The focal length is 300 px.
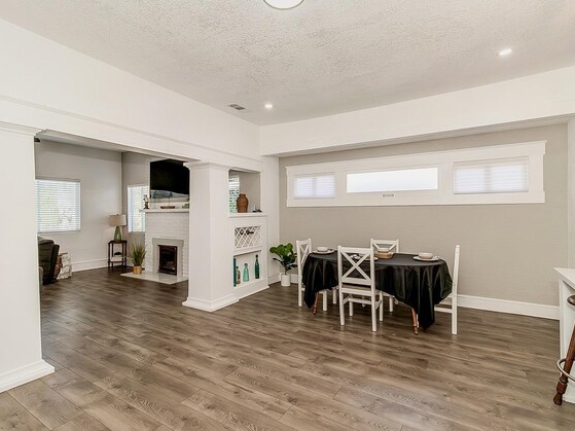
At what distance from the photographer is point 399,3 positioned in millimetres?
2216

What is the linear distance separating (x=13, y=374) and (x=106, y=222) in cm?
588

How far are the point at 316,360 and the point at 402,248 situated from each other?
2.52 metres

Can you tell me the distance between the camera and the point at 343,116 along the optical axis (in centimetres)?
466

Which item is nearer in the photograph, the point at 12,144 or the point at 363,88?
the point at 12,144

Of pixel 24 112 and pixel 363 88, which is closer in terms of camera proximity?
pixel 24 112

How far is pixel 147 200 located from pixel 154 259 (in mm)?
1492

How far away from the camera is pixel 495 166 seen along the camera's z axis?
4.09 meters

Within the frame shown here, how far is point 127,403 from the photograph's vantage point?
213cm

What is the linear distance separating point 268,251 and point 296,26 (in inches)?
150

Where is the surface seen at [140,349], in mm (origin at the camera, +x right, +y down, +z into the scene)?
(-1461, 1327, 2985)

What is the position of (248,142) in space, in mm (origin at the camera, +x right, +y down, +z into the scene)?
(-653, -1213, 5045)

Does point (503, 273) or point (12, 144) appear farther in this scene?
point (503, 273)

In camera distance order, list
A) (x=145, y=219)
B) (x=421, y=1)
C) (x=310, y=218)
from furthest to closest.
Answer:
(x=145, y=219) > (x=310, y=218) > (x=421, y=1)

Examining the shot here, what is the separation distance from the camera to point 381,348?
3.03 m

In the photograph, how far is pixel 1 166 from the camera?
232 cm

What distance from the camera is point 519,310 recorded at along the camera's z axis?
3955mm

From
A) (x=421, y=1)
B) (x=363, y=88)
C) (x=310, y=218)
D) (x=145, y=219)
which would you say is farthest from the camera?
(x=145, y=219)

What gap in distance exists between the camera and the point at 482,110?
3734 mm

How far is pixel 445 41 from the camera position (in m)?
2.72

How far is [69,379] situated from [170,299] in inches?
90.4

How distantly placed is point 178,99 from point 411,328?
3.95 m

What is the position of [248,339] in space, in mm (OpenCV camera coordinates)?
(-417, 1323, 3224)
